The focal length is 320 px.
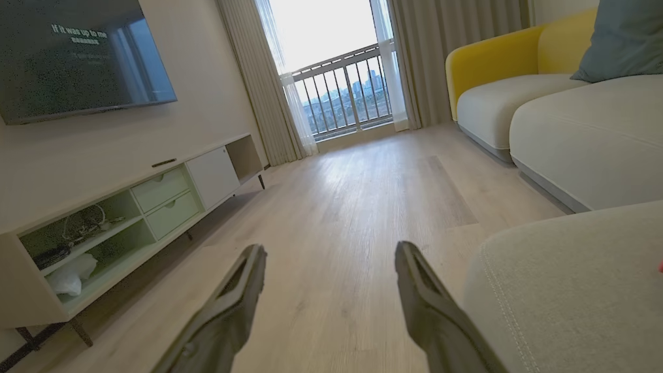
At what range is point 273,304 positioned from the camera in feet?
3.612

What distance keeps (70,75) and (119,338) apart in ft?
4.041

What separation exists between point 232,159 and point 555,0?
2824mm

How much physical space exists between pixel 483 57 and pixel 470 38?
0.873m

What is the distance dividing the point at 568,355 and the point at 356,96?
3541 mm

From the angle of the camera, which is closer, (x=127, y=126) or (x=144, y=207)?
(x=144, y=207)

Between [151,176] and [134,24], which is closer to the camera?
[151,176]

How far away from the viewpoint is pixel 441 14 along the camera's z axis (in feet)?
10.438

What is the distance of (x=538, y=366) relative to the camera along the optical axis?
27.0 cm

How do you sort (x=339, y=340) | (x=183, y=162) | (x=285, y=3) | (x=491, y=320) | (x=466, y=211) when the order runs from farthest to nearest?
(x=285, y=3), (x=183, y=162), (x=466, y=211), (x=339, y=340), (x=491, y=320)

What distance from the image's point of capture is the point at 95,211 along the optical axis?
1.422 metres

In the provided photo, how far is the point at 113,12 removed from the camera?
184.1 centimetres

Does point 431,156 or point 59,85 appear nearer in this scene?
point 59,85

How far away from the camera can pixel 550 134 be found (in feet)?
3.678

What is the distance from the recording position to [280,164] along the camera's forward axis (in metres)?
3.727

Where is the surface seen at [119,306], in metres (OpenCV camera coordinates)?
(-0.971, 0.549, 1.435)

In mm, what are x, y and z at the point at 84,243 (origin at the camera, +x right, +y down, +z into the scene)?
(-1005, 231, 1277)

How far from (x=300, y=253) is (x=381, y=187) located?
0.747 meters

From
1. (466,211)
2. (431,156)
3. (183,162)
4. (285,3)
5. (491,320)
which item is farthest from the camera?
(285,3)

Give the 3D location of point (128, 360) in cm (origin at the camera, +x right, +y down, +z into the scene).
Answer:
(-67.5, 57.8, 102.9)

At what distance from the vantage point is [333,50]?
3.498 m

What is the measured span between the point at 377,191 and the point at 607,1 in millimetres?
1351

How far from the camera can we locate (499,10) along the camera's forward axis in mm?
3124
